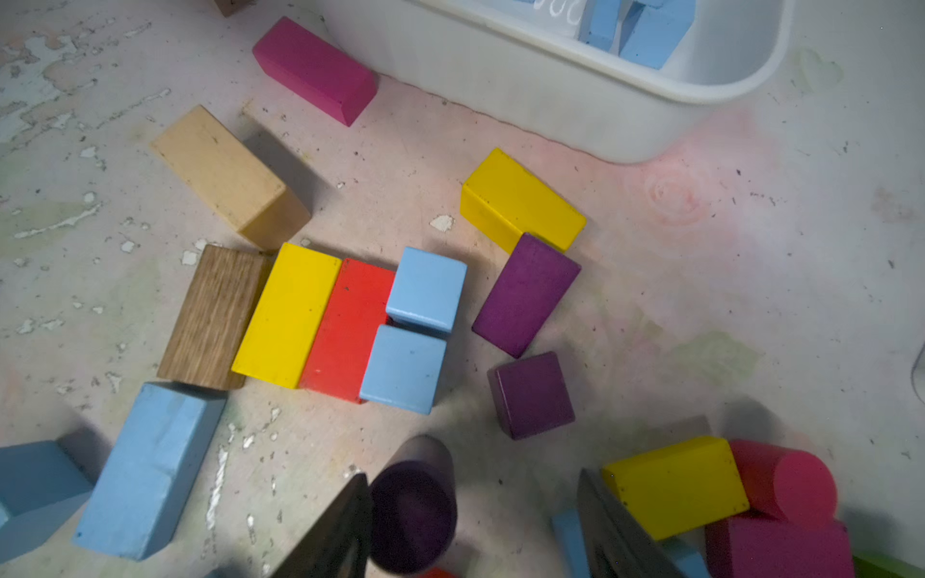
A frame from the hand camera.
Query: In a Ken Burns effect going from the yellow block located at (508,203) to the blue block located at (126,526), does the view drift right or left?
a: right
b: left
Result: b
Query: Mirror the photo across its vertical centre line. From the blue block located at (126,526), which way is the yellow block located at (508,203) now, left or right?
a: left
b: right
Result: a
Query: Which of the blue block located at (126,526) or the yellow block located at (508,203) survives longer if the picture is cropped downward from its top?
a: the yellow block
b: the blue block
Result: b
